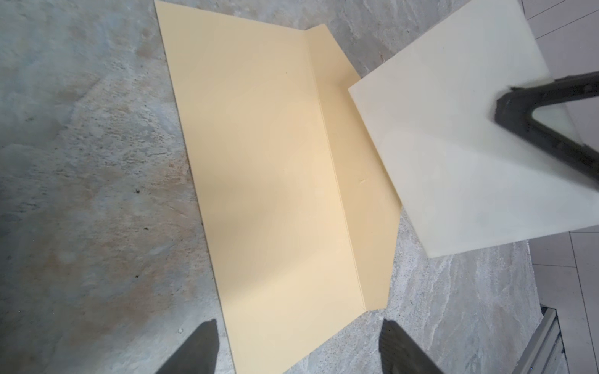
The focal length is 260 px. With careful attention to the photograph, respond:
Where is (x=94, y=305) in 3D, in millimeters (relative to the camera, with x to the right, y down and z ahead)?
(-93, 50, 116)

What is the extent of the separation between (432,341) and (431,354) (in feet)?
0.04

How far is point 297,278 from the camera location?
0.579 ft

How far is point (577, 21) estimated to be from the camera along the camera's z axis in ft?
1.39

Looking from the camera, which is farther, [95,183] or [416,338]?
[416,338]

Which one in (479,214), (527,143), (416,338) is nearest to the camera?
(527,143)

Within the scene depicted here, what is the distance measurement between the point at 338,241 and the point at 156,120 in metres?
0.15

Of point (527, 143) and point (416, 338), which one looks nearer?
point (527, 143)

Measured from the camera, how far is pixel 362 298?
0.21 m

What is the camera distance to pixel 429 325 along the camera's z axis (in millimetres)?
259

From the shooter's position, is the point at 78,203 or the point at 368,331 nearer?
the point at 78,203

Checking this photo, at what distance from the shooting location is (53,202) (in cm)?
11.2

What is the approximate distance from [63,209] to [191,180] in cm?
5.5

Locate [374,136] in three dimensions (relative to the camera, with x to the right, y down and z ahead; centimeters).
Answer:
(5.4, -3.4, 18.5)

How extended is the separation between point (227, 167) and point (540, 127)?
0.570 ft

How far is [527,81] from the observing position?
0.448ft

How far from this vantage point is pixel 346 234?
0.684 ft

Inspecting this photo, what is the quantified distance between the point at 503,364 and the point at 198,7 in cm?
51.3

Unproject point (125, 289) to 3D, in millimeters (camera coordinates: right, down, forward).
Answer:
(-83, 46, 123)

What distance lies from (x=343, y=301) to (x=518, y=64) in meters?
0.18

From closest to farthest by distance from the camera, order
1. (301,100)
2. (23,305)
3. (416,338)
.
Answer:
(23,305) → (301,100) → (416,338)

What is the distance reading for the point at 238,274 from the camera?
0.15 m

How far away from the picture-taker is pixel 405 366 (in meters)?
0.07
